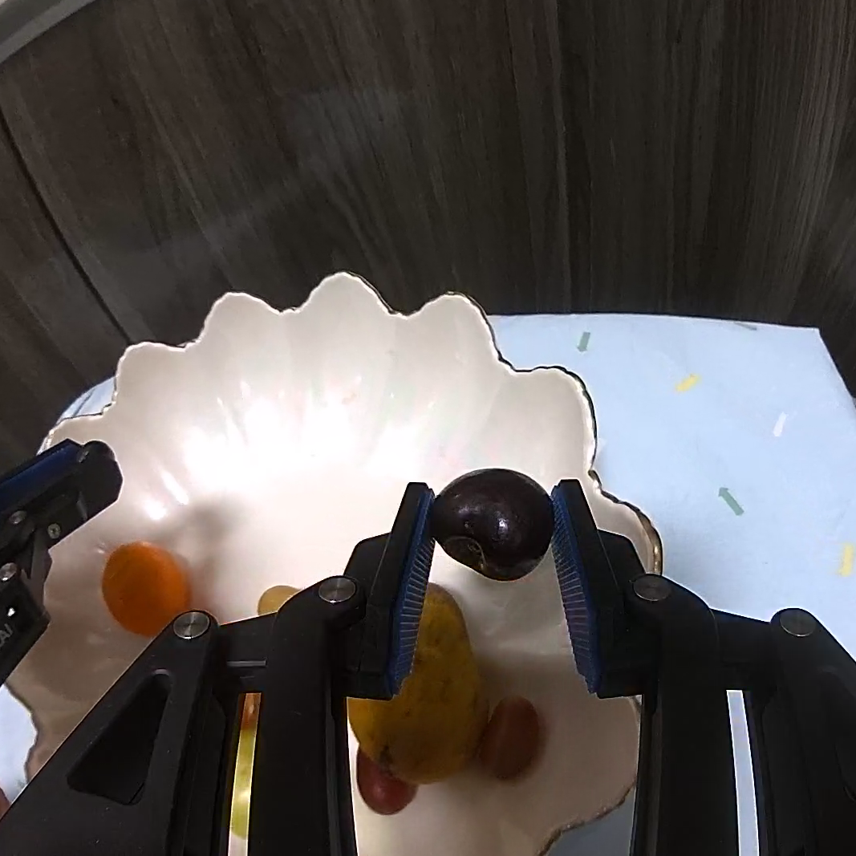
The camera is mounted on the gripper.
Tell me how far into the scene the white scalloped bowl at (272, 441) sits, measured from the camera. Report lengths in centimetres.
23.2 cm.
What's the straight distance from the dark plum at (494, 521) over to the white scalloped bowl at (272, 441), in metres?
0.168 m.
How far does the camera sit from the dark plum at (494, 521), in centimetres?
10.7 cm.
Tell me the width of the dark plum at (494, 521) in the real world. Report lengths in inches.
1.1 in.
